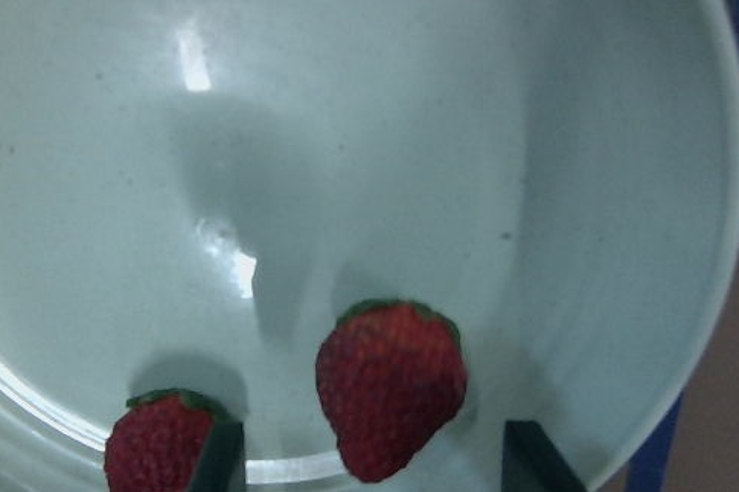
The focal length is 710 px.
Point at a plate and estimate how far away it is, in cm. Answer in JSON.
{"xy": [131, 153], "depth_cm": 14.8}
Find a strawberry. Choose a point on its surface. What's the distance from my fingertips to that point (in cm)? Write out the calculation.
Where the fingertips would meet: at (375, 460), depth ~ 15.9 cm
Strawberry: at (392, 375), depth ~ 15.7 cm
Ahead = object depth - fingertip depth = 15.7 - 15.9 = -0.2 cm
Right of the fingertips ~ 0.4 cm
Down from the fingertips ~ -1.9 cm
Distance = sqrt(ahead**2 + right**2 + down**2) = sqrt((-0.2)**2 + 0.4**2 + (-1.9)**2) = 2.0 cm
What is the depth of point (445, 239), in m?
0.155
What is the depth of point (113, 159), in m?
0.149
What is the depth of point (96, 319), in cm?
16.9
